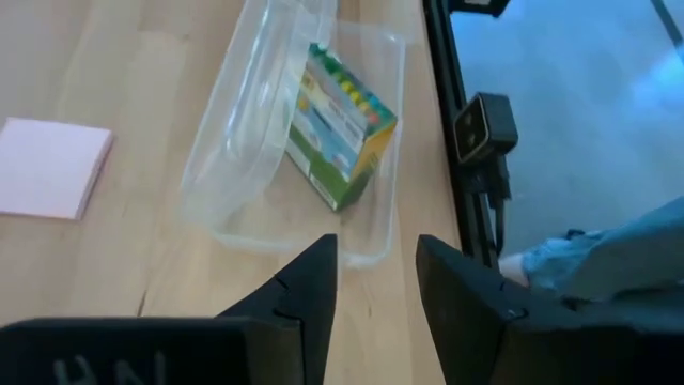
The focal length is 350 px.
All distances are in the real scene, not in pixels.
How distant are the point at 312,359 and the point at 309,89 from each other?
0.17m

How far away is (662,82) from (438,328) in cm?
204.4

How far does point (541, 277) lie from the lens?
89.2 centimetres

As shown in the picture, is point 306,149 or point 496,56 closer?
point 306,149

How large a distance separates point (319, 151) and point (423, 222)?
0.358 ft

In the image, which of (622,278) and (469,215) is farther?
(622,278)

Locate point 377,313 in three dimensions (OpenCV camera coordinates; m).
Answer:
(0.024, 0.086, 0.250)

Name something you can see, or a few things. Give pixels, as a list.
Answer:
- clear plastic tray (231, 209)

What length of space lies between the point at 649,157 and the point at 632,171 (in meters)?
0.12

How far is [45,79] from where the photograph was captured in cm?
29.1

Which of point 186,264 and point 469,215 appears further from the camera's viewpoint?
point 469,215

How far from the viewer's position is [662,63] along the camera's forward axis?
5.103ft

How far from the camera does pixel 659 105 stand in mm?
1453

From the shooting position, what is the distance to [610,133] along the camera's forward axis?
135.8cm

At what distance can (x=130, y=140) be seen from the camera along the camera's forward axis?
279 millimetres

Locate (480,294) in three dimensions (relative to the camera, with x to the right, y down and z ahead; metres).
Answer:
(0.027, 0.020, 0.068)

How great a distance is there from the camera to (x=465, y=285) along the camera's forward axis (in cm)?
7.3

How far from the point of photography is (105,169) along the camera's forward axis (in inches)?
10.45
